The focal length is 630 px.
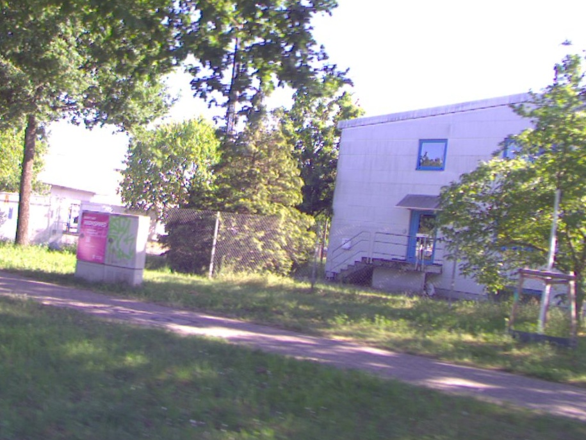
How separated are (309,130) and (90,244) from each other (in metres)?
17.9

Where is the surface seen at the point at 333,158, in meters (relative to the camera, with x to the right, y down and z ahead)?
(2.02, -3.08, 33.70)

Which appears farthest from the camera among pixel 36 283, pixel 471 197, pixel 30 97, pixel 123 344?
pixel 471 197

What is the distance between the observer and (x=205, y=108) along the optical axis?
6708mm

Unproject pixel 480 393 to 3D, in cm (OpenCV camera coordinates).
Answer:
(197, 179, 703)

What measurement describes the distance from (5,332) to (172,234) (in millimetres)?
12206

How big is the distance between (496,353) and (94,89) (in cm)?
1152

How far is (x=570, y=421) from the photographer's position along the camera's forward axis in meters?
6.07

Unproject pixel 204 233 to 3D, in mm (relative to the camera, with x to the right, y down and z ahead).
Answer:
(-2837, 397, 19933)

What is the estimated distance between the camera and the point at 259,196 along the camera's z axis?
1799cm

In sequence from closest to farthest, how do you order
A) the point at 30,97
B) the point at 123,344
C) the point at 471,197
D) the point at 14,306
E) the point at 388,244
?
the point at 123,344, the point at 14,306, the point at 30,97, the point at 471,197, the point at 388,244

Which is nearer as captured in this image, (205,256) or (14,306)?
(14,306)

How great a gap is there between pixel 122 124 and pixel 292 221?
18.5ft

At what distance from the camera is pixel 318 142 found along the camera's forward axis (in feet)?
104

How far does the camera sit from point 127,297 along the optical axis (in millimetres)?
11026

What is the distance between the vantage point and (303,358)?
7.44m

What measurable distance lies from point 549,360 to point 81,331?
6525 millimetres

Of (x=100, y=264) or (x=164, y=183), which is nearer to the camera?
(x=100, y=264)

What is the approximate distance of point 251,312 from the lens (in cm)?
1072

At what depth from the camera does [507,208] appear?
15.9 metres

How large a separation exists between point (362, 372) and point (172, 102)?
473 inches

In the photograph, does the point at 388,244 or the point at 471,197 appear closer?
the point at 471,197

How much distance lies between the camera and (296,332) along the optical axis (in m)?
9.56
